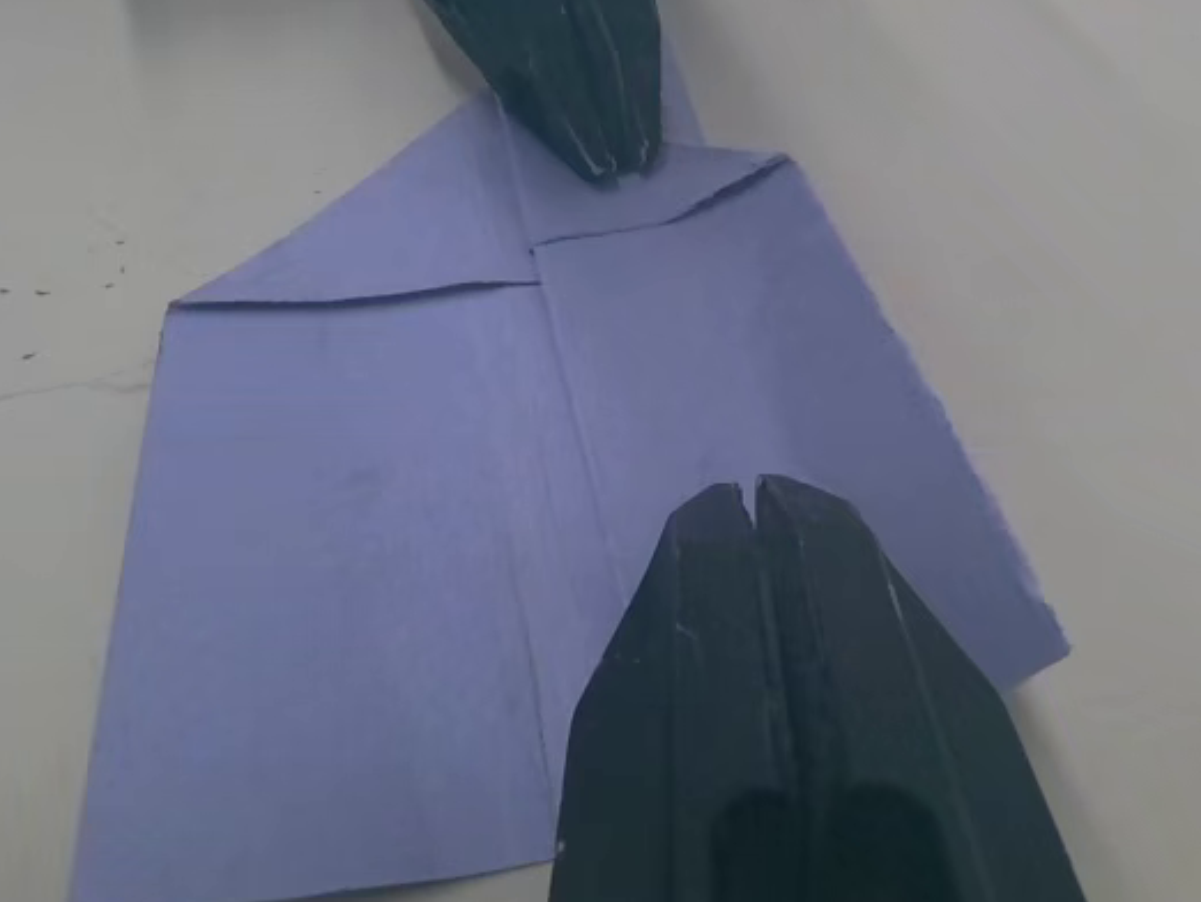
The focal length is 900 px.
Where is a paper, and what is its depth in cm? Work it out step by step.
Location: (433, 419)
Edges: (115, 627), (893, 336)
Size in pixels = √((893 − 115)² + (627 − 336)²) = 831 px
True size ≈ 9.6 cm
Depth = focal length × true size ÷ size in pixels = 900 × 9.6 ÷ 831 = 10.4 cm
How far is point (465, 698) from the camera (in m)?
0.090
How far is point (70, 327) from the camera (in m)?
0.113
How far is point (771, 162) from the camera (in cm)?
13.9
